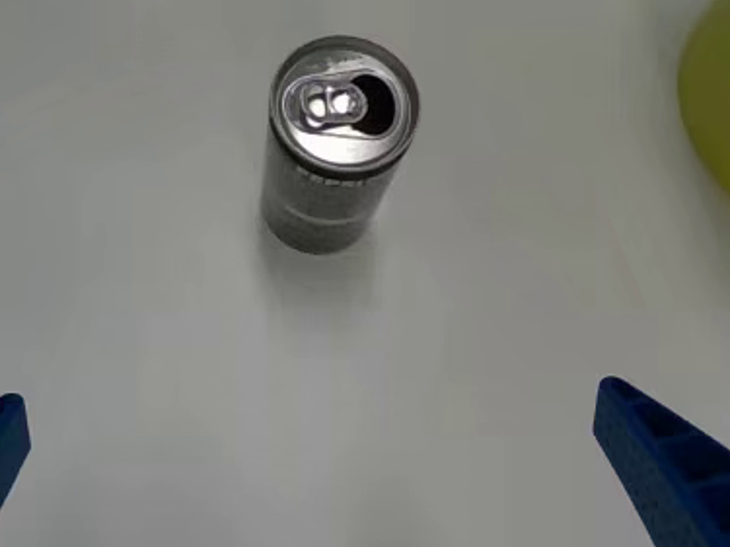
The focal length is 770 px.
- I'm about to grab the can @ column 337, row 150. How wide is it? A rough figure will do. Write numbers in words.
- Five centimetres.
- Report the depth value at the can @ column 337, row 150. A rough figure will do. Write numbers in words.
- Twenty-six centimetres.
